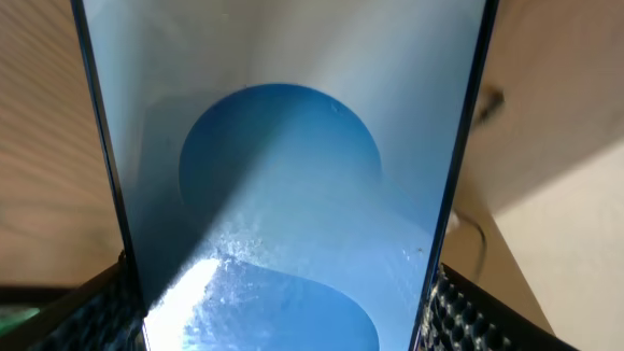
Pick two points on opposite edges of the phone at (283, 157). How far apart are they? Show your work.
Actual size ≈ 7.4 cm
Endpoints: (105, 157), (461, 157)
Apparent size = 461 - 105 = 356 px
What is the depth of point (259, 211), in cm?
7.8
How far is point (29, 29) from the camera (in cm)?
10.4
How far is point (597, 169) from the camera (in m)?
0.52
